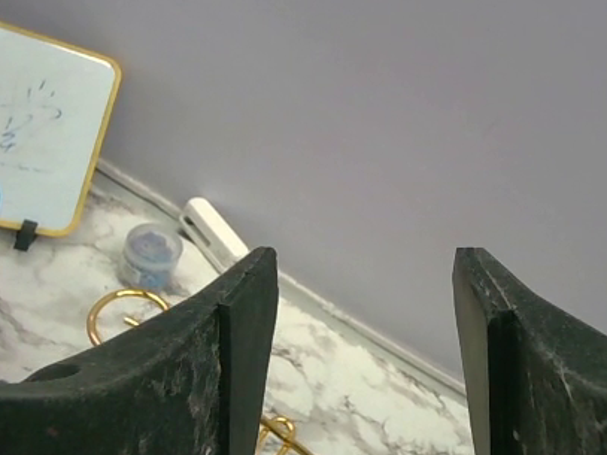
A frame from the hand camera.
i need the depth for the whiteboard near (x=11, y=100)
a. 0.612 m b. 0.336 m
a
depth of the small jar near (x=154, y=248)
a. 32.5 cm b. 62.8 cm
b
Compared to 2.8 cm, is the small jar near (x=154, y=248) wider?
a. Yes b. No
a
